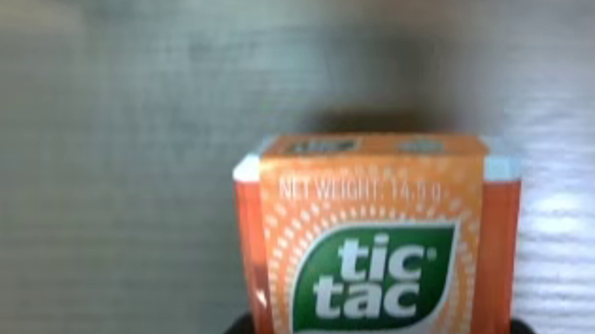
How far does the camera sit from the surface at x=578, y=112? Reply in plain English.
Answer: About 11.7 cm from the camera.
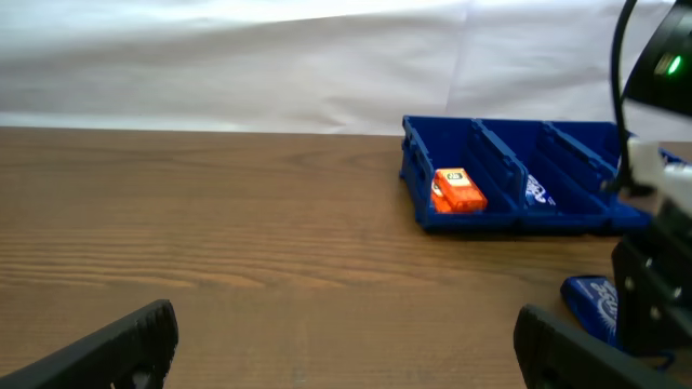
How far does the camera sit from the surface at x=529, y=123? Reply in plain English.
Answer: About 47.7 cm from the camera.
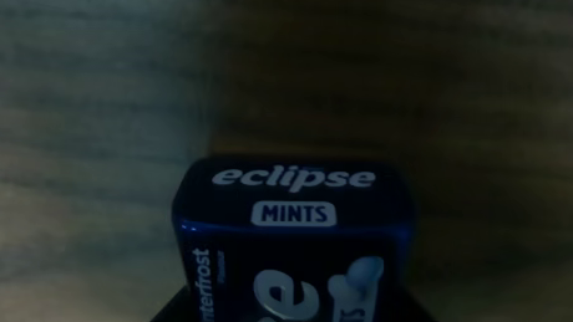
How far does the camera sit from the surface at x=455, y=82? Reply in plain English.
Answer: About 7.2 cm from the camera.
